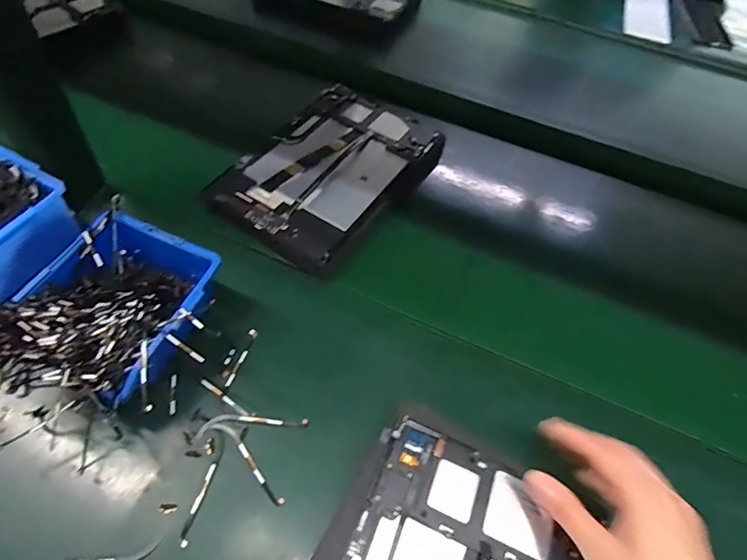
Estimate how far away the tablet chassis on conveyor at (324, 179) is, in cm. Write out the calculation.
Edges: (202, 198), (445, 139)
Real size ~ 27.1 cm
Size in the image = sqrt((445 - 202)**2 + (198 - 139)**2) = 250 px
Focal length ~ 470 px
Depth = focal length * real size / size in the image = 470 * 27.1 / 250 = 50.9 cm
